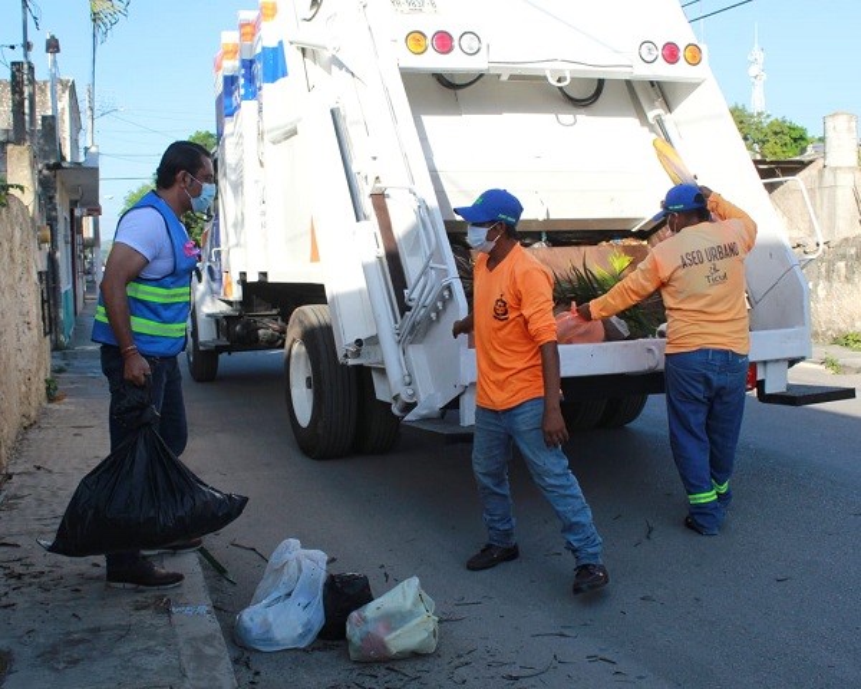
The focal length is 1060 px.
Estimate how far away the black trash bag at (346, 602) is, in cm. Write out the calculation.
Opposite edges: (343, 572), (343, 640)
Actual size ≈ 25.6 cm
Size in pixels = 640 - 572 = 68 px
Depth = focal length * actual size / size in pixels = 1060 * 25.6 / 68 = 399.1 cm
